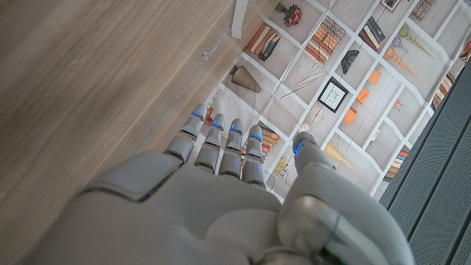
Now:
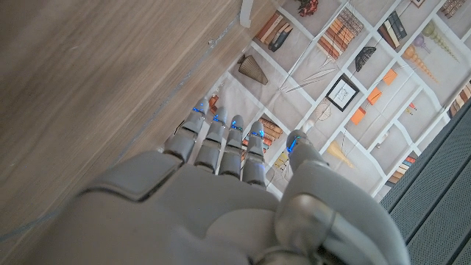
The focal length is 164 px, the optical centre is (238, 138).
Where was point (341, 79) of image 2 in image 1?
[331, 82]
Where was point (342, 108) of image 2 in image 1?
[334, 109]
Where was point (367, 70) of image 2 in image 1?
[353, 72]
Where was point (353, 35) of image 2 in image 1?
[337, 41]
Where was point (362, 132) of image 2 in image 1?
[355, 131]
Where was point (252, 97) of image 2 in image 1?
[246, 106]
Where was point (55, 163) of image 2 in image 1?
[49, 189]
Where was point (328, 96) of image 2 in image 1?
[320, 99]
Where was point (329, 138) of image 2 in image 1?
[325, 140]
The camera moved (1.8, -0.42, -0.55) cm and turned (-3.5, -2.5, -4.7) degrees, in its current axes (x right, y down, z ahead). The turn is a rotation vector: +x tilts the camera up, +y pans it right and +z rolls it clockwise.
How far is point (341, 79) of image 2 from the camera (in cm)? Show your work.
Match in image 1: (331, 82)
Lens distortion: small, but non-square pixels can throw off triangulation
Estimated depth ~ 66.4 cm
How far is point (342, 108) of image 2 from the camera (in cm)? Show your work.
Match in image 1: (334, 109)
Lens distortion: small
With the camera's turn undone = (334, 109) rotated by (3.5, 2.5, 4.7) degrees = (348, 106)
Disparity in x = 348 - 342 = 6 px, too small to triangulate
Estimated depth ~ 67.3 cm
